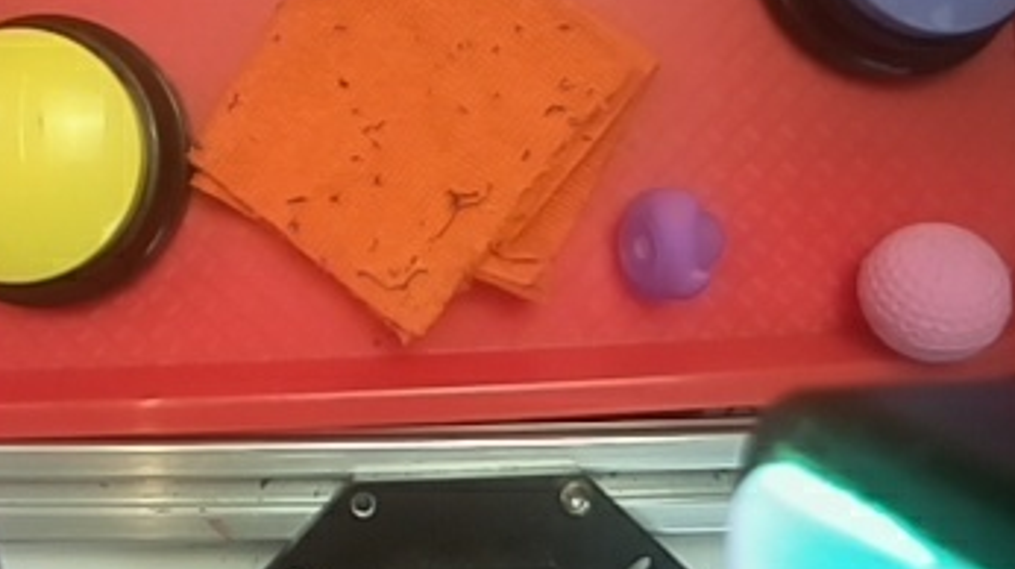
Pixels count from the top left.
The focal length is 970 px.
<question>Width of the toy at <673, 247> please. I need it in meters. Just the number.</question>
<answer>0.029</answer>
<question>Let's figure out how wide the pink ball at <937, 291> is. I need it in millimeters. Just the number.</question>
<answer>40</answer>
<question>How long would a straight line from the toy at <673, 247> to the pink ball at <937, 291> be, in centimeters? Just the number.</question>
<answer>7.3</answer>
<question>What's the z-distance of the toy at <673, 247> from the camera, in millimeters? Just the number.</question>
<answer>269</answer>
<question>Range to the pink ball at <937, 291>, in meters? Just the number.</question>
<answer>0.260</answer>
